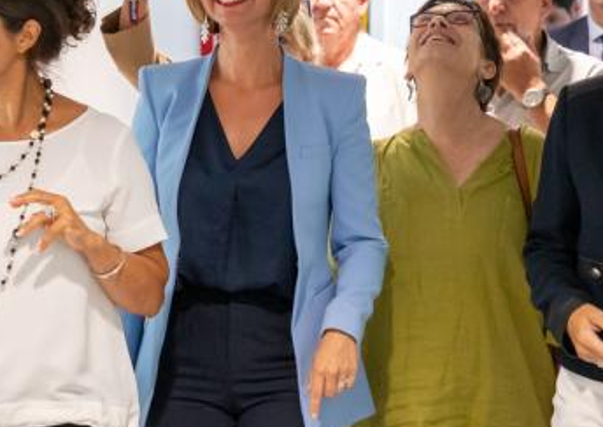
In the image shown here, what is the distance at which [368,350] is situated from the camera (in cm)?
321

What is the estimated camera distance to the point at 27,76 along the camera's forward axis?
277cm

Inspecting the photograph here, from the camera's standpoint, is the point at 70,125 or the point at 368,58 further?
the point at 368,58

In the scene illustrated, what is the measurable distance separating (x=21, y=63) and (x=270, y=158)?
0.52m

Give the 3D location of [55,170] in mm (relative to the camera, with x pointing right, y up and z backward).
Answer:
(-411, 72, -2707)

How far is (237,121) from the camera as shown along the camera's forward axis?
3.08 meters

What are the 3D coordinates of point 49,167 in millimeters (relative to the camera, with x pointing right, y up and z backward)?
(-421, 78, -2710)

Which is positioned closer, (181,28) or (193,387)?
(193,387)

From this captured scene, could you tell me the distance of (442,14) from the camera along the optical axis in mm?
3250

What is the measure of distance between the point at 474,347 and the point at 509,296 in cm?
12

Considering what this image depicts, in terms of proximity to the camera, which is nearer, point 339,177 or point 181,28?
point 339,177

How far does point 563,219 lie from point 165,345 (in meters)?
0.77

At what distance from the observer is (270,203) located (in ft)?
9.82

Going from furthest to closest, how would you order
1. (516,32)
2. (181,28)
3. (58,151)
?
(181,28)
(516,32)
(58,151)

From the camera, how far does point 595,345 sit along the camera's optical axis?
2.67 m

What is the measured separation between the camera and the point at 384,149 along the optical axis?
130 inches

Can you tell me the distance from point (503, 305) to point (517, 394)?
0.59 feet

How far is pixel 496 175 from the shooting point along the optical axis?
317cm

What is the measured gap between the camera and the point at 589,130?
2.84 meters

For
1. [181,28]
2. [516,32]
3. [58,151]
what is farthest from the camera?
[181,28]

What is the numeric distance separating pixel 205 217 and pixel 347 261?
27 cm

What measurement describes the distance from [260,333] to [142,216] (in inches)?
13.9

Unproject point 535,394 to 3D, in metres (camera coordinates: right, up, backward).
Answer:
(0.46, -0.36, -3.19)
